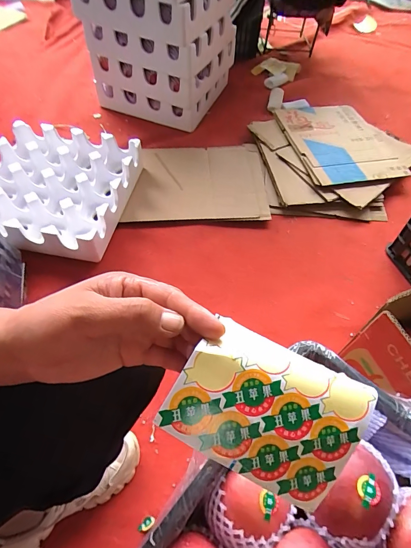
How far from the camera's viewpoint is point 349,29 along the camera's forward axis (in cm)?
210.2

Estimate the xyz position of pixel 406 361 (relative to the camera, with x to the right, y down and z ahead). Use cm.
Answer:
(29.8, 12.7, 49.6)

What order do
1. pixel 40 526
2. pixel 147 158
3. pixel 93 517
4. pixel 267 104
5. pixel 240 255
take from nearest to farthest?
pixel 40 526 < pixel 93 517 < pixel 240 255 < pixel 147 158 < pixel 267 104

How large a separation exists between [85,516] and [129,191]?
0.81 meters

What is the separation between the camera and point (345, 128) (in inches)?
50.57

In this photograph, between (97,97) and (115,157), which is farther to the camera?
(97,97)

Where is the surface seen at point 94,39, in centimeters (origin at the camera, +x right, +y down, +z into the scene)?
(-43.6, -92.6, 126.0)

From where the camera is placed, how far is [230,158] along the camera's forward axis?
1206 millimetres

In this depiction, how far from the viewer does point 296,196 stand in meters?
1.05

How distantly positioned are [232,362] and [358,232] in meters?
0.94

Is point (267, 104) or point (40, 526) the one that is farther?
point (267, 104)

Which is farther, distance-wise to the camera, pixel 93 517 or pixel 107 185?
pixel 107 185

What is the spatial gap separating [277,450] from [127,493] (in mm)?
545

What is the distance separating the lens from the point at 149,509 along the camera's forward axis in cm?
61.5

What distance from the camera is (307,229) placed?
3.373 ft

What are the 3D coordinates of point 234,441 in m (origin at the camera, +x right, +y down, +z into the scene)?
(0.017, 0.097, 0.201)

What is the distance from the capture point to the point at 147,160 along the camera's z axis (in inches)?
46.48

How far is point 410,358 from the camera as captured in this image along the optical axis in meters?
0.49

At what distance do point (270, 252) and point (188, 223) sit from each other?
0.857 ft

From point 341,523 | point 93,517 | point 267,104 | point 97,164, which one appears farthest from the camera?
point 267,104

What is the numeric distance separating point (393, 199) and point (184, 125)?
2.776 ft

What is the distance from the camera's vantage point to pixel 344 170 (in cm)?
111.0

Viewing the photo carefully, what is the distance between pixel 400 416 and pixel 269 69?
171.6 centimetres
